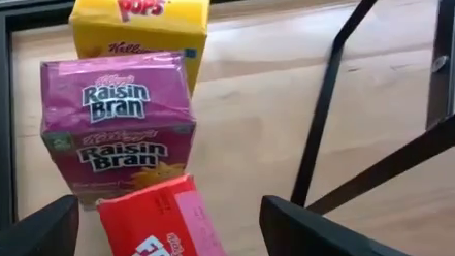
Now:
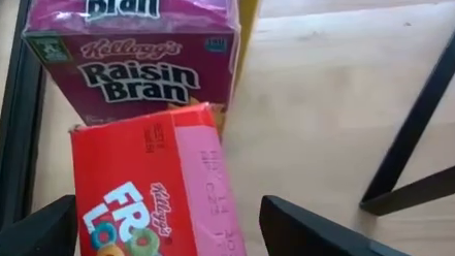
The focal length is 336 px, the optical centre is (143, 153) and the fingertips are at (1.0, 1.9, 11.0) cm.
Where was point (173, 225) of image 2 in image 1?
out of view
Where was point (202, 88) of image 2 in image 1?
[169, 155]
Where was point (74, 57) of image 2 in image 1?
[76, 144]
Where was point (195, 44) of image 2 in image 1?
[167, 130]
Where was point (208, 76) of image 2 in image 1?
[175, 148]
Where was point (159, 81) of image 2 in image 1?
[137, 153]
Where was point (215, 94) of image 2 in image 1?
[179, 158]
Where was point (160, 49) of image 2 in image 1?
[141, 134]
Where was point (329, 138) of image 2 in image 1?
[254, 172]
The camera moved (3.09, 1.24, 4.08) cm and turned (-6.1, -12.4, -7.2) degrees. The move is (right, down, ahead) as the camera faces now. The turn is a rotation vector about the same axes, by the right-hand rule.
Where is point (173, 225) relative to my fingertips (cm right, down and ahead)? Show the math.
Same point in image 1: out of view, so can't triangulate
Estimated depth ≈ 7.8 cm
Right of the camera = (x − centre x) × depth ÷ focal length = (173 − 143) × 7.8 ÷ 336 = 0.7 cm
Down from the camera = (y − centre y) × depth ÷ focal length = (225 − 153) × 7.8 ÷ 336 = 1.7 cm
From the fingertips = (right, down, depth) − fingertips = (0.7, 1.7, 7.8) − (1.0, 1.9, 11.0) = (-0.3, -0.2, -3.2) cm
Between the fingers? maybe
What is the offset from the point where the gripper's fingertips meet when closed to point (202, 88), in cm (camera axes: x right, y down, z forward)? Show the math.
Same point in image 1: (169, 155)
Lens distortion: small
Without the rotation = (169, 155) rotated by (6.1, 12.4, 7.2) degrees = (247, 127)
Shift in x = 247 − 202 = 45 px
Pixels from centre = 247 − 143 = 104 px
Depth = (focal length × move right − pixels from centre × move ahead) ÷ shift = (336 × 3.09 − 104 × 4.08) ÷ 45 = (1038.24 − 424.32) ÷ 45 = 613.92 ÷ 45 = 13.6 cm
Right of the camera = (x − centre x) × depth ÷ focal length = (202 − 143) × 13.6 ÷ 336 = 2.4 cm
Down from the camera = (y − centre y) × depth ÷ focal length = (88 − 153) × 13.6 ÷ 336 = -2.6 cm
From the fingertips = (right, down, depth) − fingertips = (2.4, -2.6, 13.6) − (1.0, 1.9, 11.0) = (1.4, -4.5, 2.6) cm
Between the fingers? no
